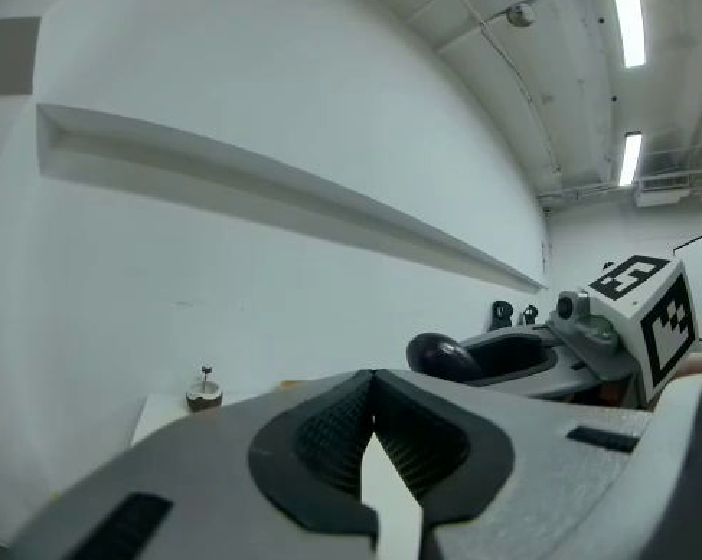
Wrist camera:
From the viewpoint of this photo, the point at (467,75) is 53.3 inches away.
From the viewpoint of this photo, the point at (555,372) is 4.0 inches away.
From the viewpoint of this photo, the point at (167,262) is 21.7 inches away.
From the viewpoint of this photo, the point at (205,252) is 24.1 inches away.
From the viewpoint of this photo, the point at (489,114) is 67.5 inches away.
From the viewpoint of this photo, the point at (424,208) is 38.0 inches away.
